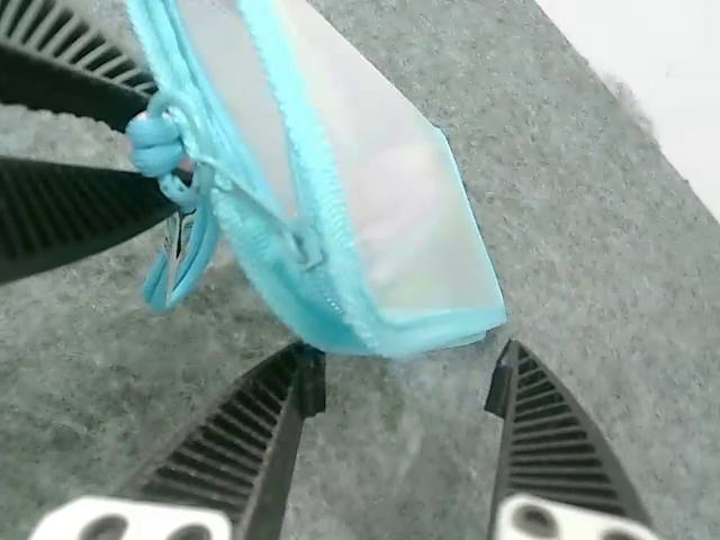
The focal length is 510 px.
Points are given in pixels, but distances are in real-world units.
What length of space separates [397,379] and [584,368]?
125mm

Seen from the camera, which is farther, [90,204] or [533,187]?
[533,187]

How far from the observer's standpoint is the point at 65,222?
3.65 inches

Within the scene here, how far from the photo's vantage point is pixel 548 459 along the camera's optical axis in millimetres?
86

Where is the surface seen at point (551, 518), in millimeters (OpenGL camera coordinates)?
(25, -35, -72)

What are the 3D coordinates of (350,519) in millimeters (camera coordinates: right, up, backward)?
(-9, -112, -229)

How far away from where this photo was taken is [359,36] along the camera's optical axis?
34.5 cm

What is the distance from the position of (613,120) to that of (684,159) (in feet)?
0.21

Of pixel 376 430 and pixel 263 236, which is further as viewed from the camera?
pixel 376 430

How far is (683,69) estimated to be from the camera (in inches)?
15.14

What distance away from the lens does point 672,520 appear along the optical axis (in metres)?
0.29

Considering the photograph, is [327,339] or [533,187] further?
[533,187]

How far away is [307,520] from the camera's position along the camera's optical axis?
222mm

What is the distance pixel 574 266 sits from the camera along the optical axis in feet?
1.11

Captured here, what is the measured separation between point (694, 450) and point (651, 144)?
0.24 meters

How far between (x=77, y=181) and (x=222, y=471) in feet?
0.20

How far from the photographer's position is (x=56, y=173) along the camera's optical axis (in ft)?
0.31
